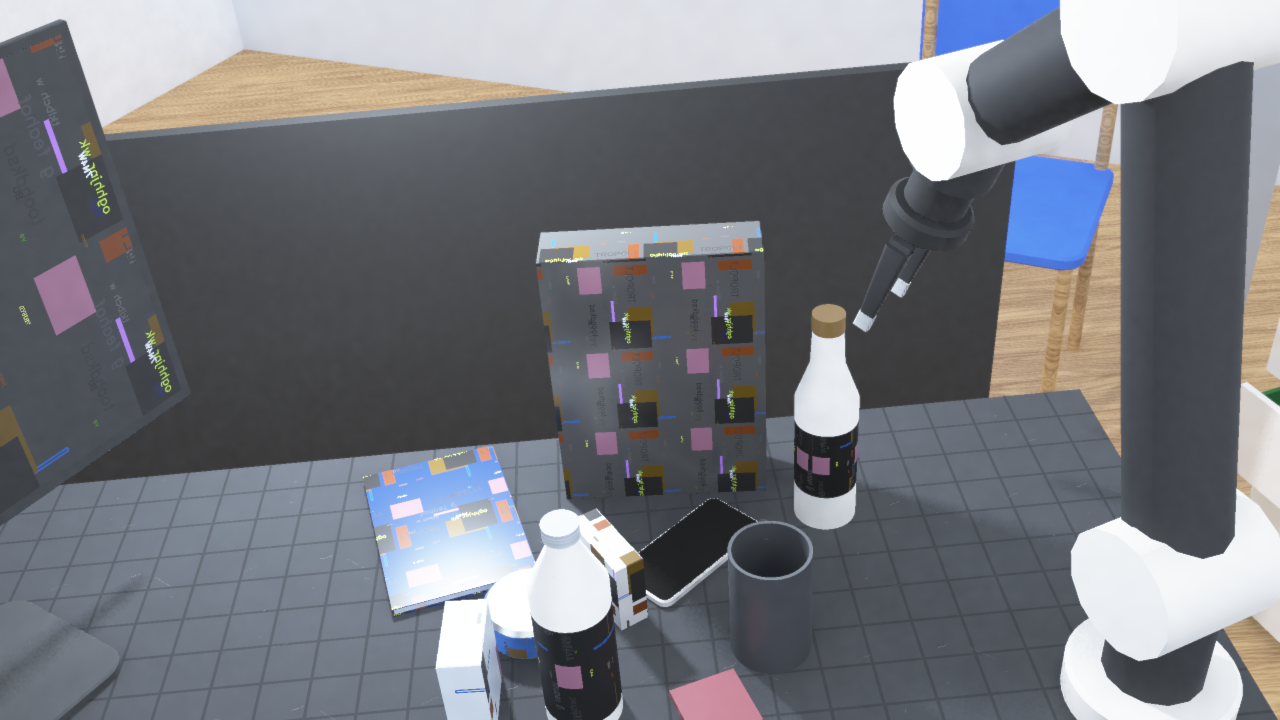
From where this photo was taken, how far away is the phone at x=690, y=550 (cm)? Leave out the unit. 120.9
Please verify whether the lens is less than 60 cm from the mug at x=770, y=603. No
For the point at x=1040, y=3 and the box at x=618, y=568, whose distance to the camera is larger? point at x=1040, y=3
